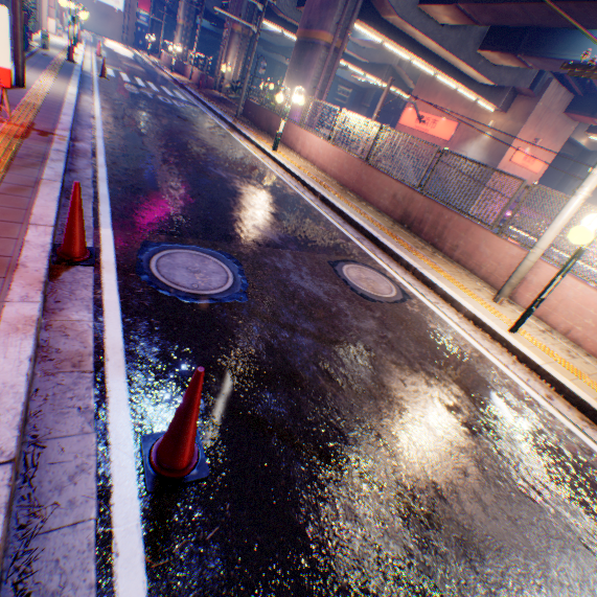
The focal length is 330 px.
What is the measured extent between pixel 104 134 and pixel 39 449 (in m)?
8.15

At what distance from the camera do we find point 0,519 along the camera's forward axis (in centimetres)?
156

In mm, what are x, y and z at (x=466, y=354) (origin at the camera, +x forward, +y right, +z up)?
(5106, 2503, -830)

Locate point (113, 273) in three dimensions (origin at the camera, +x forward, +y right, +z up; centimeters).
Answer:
(365, -206, 28)

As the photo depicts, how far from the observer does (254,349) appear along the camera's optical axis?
3.48 metres

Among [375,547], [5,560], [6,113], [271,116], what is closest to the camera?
[5,560]

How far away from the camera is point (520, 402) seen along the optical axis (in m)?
4.55

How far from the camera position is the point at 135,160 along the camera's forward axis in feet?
23.0

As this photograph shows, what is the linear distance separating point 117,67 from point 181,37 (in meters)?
27.5

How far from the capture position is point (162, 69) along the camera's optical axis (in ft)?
100

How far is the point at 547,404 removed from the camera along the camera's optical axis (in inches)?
188

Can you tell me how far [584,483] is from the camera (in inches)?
144

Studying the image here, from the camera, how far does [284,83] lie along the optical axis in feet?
61.5

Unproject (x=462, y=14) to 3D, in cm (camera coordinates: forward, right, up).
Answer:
(1524, 760, 1322)

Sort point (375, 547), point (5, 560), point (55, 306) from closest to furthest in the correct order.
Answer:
point (5, 560) → point (375, 547) → point (55, 306)

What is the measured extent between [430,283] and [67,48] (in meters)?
23.4

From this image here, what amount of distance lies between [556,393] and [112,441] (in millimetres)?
5749

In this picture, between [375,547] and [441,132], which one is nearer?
[375,547]

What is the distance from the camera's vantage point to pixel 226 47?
26.0m

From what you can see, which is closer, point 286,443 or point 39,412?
point 39,412

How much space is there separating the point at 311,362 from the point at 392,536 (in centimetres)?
165

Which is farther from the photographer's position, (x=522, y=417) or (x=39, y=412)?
(x=522, y=417)

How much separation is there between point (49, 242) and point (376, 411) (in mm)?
3750
